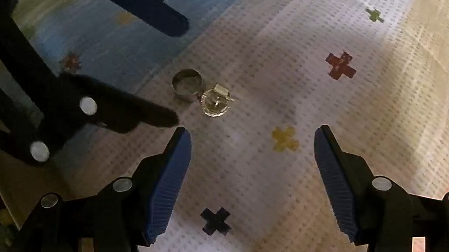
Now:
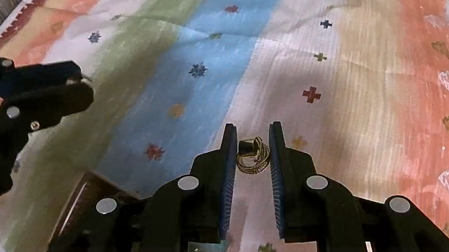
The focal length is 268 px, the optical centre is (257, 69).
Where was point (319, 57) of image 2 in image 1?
[373, 15]
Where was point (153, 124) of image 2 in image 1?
[90, 25]
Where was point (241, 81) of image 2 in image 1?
[238, 2]
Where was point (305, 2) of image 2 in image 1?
out of view
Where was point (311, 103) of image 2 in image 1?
[336, 78]
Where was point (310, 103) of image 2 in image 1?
[334, 79]
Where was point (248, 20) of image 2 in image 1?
out of view
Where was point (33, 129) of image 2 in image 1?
moved
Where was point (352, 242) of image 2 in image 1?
on the gripper
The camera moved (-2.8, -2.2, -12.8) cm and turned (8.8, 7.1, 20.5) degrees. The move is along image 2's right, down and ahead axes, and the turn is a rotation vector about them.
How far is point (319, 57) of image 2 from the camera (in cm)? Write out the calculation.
Match in image 1: (373, 15)
Lens distortion: too large to triangulate
Depth: about 32.6 cm
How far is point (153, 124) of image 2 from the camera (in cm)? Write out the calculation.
Match in image 1: (90, 25)
Lens distortion: too large to triangulate
Depth: about 28.3 cm
